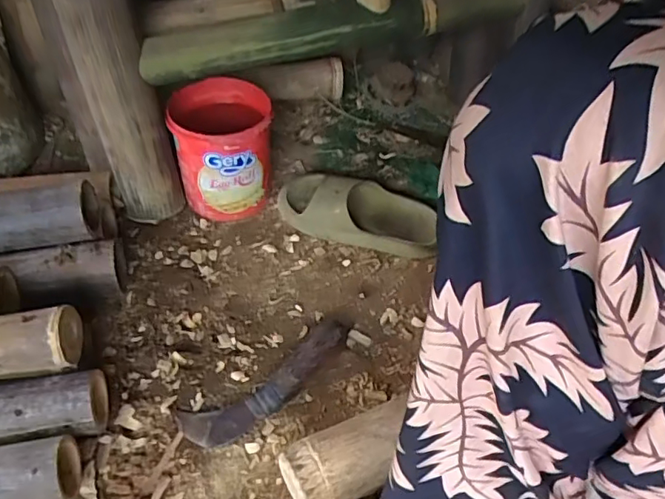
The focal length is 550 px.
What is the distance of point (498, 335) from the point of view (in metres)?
0.26

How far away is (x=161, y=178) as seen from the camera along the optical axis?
30.05 inches

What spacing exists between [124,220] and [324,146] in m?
0.34

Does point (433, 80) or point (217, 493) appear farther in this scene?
point (433, 80)

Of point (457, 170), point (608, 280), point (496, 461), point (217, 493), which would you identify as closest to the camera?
point (608, 280)

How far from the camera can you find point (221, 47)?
695mm

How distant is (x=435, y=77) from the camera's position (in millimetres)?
1082

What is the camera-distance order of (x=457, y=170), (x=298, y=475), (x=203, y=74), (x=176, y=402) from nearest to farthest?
(x=457, y=170)
(x=298, y=475)
(x=176, y=402)
(x=203, y=74)

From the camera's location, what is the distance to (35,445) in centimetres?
53.2

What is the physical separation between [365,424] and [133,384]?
292 millimetres

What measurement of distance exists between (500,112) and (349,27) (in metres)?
0.59

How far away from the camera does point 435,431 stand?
341 millimetres

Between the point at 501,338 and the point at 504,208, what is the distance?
0.07 meters

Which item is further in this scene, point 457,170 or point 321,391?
point 321,391

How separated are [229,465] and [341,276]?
0.938 ft

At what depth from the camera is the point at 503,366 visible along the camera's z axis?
0.27 metres

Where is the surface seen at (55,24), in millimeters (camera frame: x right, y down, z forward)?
(-332, -270, 663)

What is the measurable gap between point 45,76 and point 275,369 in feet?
2.11

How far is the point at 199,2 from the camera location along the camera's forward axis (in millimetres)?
758

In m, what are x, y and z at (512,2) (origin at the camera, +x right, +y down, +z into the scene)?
(0.278, -0.382, 0.854)

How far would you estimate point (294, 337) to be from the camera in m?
0.70

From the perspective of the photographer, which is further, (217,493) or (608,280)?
(217,493)

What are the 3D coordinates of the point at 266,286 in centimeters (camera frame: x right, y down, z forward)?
(-9.0, 5.1, 74.8)
